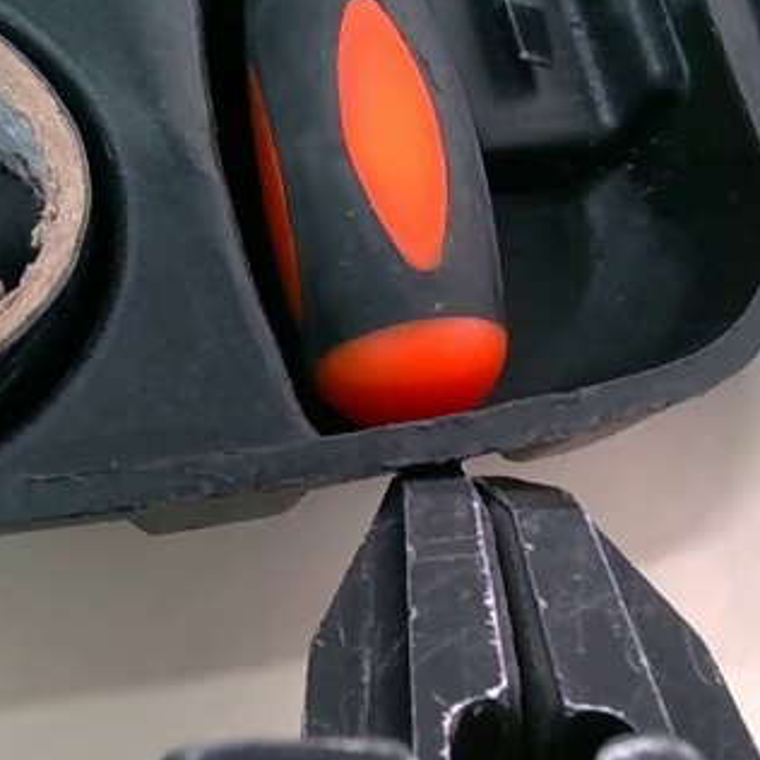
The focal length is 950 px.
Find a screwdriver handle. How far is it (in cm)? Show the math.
Position in the image: (371, 167)
Endpoints: (261, 170), (474, 133)
Size in pixels = sqrt((474 - 261)**2 + (170 - 133)**2) = 216 px
Real size ~ 2.4 cm
Distance = focal length * real size / size in pixels = 950 * 2.4 / 216 = 10.6 cm
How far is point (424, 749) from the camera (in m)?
0.061
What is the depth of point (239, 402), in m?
0.095
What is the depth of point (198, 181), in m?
0.102
